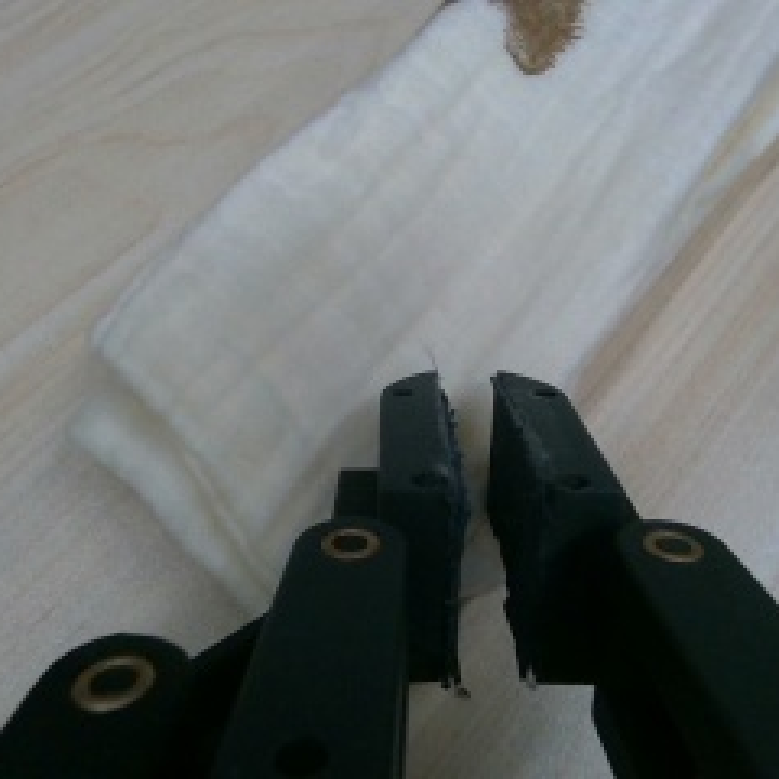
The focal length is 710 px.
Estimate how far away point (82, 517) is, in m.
0.114
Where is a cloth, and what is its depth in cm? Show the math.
Position in the image: (449, 212)
Opposite edges: (352, 94), (586, 355)
Size in pixels = √((586 − 352)² + (355 − 94)²) = 351 px
True size ≈ 6.6 cm
Distance = focal length × true size ÷ size in pixels = 710 × 6.6 ÷ 351 = 13.4 cm
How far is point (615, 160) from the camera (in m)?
0.138
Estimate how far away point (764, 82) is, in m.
0.158
